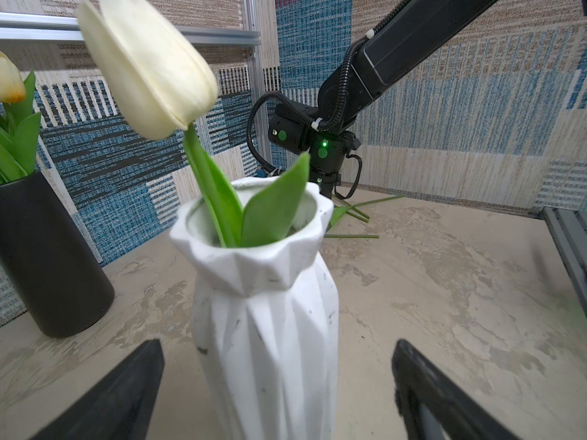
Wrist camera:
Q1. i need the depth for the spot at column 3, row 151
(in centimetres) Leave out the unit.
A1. 24.6

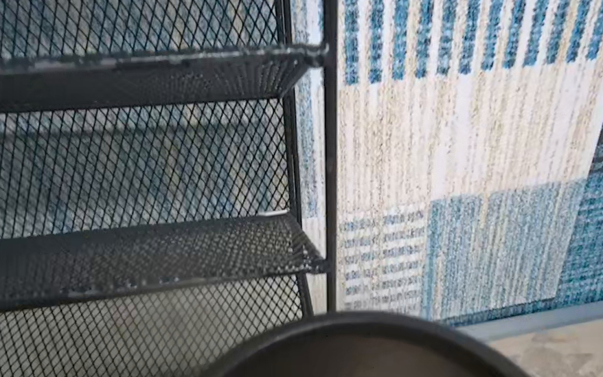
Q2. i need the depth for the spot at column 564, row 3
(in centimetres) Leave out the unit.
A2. 29.1

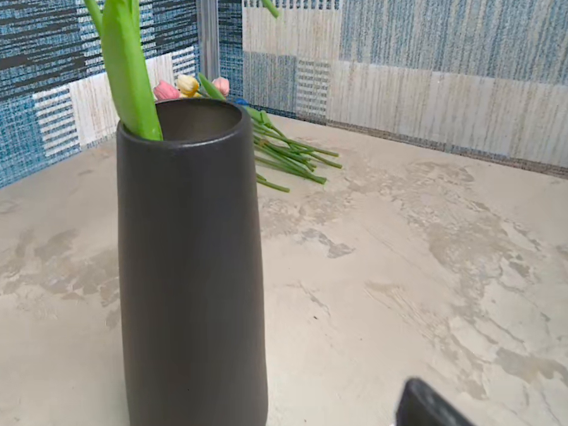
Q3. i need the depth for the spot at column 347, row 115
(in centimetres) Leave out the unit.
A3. 84.2

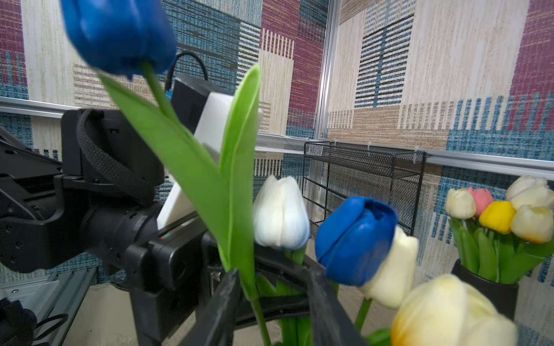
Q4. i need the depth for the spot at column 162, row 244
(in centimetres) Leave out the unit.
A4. 10.0

